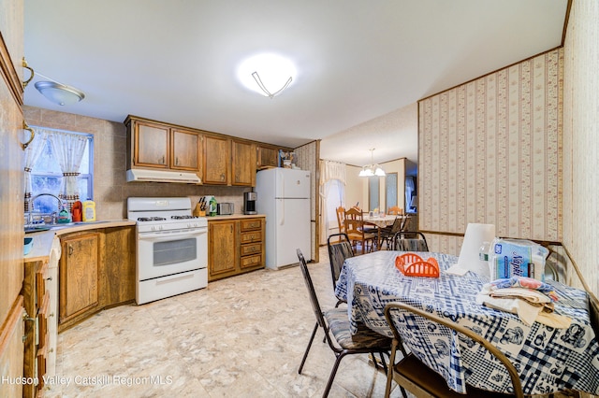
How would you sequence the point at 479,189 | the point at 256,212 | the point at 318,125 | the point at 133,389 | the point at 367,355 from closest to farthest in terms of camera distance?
1. the point at 133,389
2. the point at 367,355
3. the point at 479,189
4. the point at 318,125
5. the point at 256,212

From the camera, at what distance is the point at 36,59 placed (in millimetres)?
1769

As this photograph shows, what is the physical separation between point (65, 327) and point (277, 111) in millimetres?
3061

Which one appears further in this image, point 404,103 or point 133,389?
point 404,103

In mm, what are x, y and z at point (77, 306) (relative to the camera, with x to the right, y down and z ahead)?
(-2142, 1042, 2203)

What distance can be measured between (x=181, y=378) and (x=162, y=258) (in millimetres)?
1613

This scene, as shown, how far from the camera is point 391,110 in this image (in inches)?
112

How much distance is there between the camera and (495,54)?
1821 millimetres

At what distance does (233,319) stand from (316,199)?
2.61 metres

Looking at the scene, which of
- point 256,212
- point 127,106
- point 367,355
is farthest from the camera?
point 256,212

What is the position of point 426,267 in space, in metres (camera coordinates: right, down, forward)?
(0.71, 0.39, 1.28)

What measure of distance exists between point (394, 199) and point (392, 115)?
14.4 feet

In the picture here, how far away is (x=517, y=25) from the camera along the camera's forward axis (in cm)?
152

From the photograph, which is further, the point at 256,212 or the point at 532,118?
the point at 256,212

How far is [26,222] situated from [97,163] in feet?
3.10

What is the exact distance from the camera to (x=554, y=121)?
71.2 inches

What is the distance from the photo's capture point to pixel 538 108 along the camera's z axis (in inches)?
73.9

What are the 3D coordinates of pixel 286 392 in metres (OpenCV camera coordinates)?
(-0.08, 1.21, 1.42)

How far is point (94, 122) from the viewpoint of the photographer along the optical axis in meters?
2.98

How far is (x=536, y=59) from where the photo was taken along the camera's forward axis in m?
1.86

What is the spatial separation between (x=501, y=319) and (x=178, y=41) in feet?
7.69

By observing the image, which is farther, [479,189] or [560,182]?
[479,189]

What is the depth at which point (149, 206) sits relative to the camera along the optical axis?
3242mm
